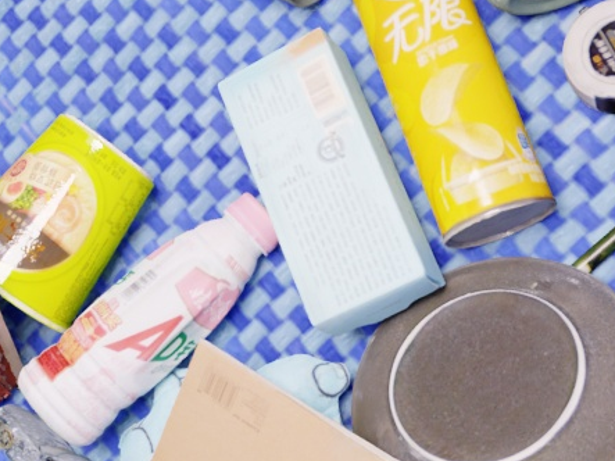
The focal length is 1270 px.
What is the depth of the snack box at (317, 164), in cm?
77.7
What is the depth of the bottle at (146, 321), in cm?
83.8
